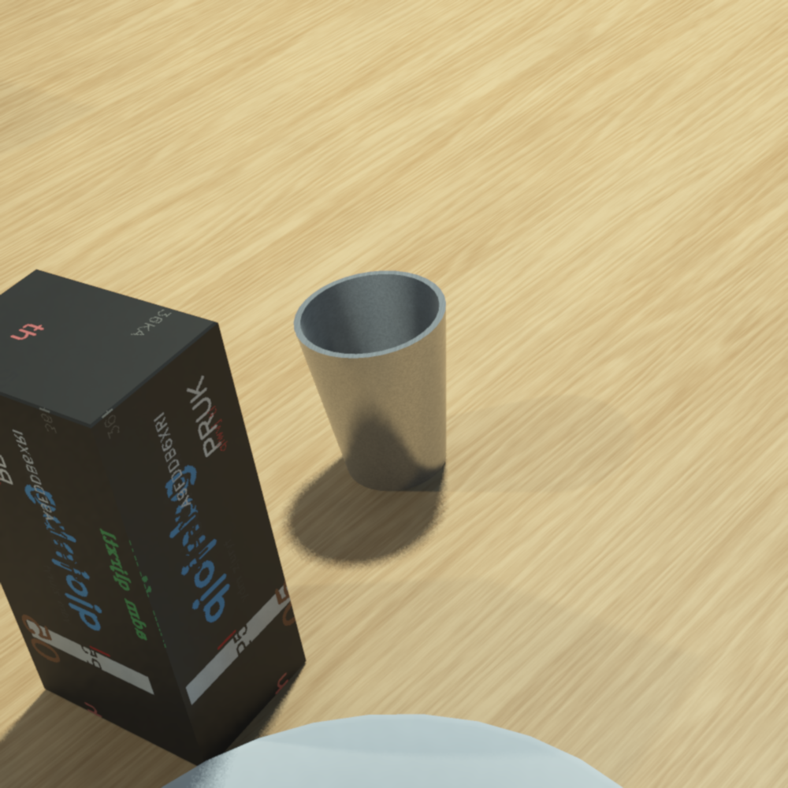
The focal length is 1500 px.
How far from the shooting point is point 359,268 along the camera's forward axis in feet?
2.828

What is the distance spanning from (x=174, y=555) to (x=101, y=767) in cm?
11.4

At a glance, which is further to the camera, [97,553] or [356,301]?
[356,301]

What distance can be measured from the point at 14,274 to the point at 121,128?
0.189 m

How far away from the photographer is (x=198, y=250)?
905 mm

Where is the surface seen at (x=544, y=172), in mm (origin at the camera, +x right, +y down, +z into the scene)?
(93, -136, 920)

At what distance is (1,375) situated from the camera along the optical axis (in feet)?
1.675

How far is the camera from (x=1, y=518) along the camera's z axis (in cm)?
55.8

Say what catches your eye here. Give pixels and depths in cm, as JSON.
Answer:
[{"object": "cup", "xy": [385, 386], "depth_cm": 65.4}]

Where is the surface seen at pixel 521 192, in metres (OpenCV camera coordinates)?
(0.077, -0.122, 0.904)

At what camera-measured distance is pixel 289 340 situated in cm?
81.3

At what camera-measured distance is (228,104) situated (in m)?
1.065

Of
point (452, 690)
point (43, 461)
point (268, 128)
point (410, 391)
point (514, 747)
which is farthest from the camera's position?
point (268, 128)

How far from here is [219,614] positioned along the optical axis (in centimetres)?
56.2

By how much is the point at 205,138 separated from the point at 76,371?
1.798 ft

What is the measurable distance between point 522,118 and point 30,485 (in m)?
0.544

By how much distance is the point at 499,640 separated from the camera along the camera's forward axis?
24.18 inches

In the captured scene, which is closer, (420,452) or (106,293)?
(106,293)
